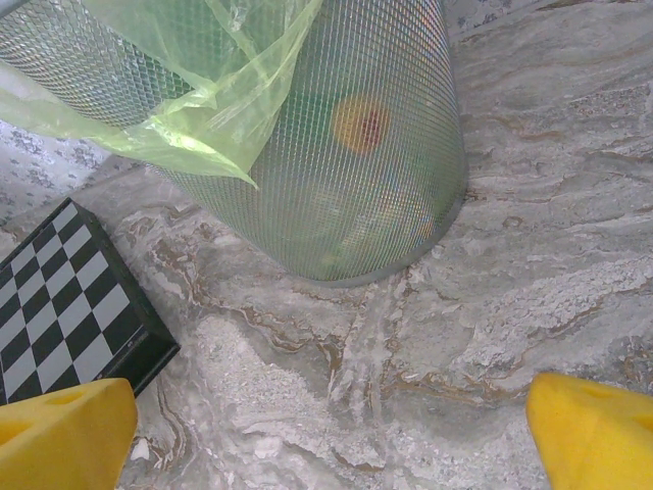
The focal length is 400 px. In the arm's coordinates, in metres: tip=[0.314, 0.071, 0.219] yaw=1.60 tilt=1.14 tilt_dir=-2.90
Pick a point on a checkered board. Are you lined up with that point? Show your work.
Checkered board: pixel (80, 322)
Where the gripper would land if lowered vertically: (474, 483)
Error right in the picture ≈ -0.362 m
Error up in the picture ≈ 0.167 m
Picture right, in the arm's axes = (cos(yaw), sin(yaw)) = (cos(1.60), sin(1.60)) = (-0.029, 1.000)
Picture up, in the arm's axes = (-sin(yaw), cos(yaw)) = (-1.000, -0.029)
Move = error right × picture right + error up × picture up = -0.362 × (-0.029, 1.000) + 0.167 × (-1.000, -0.029) = (-0.157, -0.367) m
Target = tip + move = (0.314, 0.071) + (-0.157, -0.367) = (0.157, -0.296) m
Distance to move = √((-0.157)² + (-0.367)²) = 0.399 m
Lined up (within 0.02 m)? 0.399 ≥ 0.02, so no
